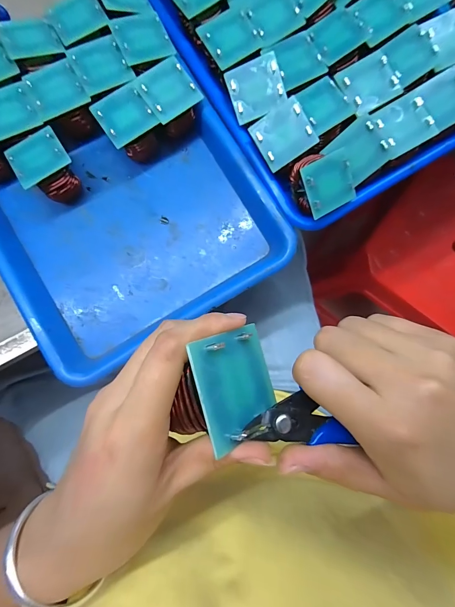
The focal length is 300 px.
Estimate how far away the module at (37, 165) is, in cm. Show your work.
Endpoints: (27, 136), (69, 204)
True span ≈ 7.6 cm
Apparent span = √((69 - 27)² + (204 - 136)²) = 80 px
Depth = focal length · true span / apparent span = 300 · 7.6 / 80 = 28.5 cm
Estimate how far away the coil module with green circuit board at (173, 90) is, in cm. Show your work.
Endpoints: (152, 67), (184, 113)
True span ≈ 5.4 cm
Apparent span = √((184 - 152)² + (113 - 67)²) = 56 px
Depth = focal length · true span / apparent span = 300 · 5.4 / 56 = 28.9 cm
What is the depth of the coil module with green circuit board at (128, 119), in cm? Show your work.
Endpoints: (110, 93), (139, 137)
True span ≈ 5.1 cm
Apparent span = √((139 - 110)² + (137 - 93)²) = 53 px
Depth = focal length · true span / apparent span = 300 · 5.1 / 53 = 28.9 cm
